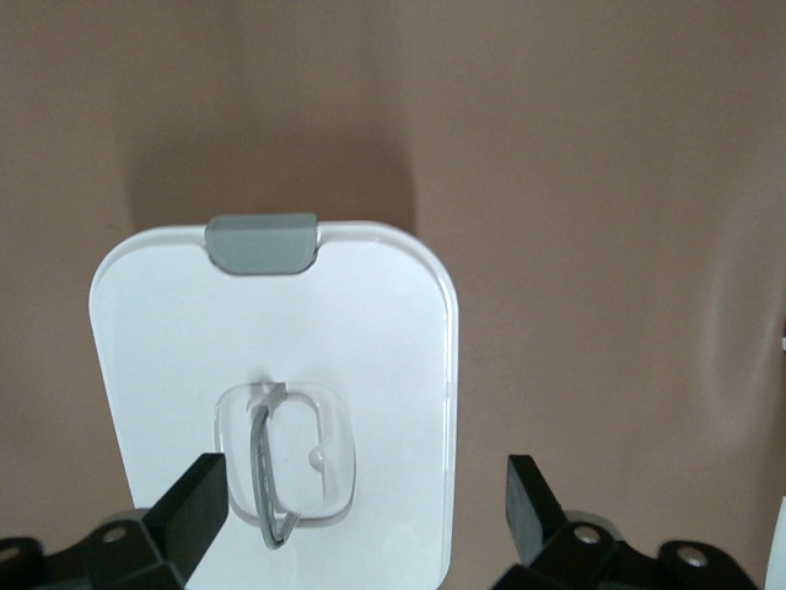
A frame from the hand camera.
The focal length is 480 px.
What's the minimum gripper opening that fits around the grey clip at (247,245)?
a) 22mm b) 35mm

b

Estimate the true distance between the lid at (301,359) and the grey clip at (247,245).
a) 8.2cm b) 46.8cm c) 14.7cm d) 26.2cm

a

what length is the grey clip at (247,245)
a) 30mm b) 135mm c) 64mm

c

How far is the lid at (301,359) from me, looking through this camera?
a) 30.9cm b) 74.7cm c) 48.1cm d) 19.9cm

a

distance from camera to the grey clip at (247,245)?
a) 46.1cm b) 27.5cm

b

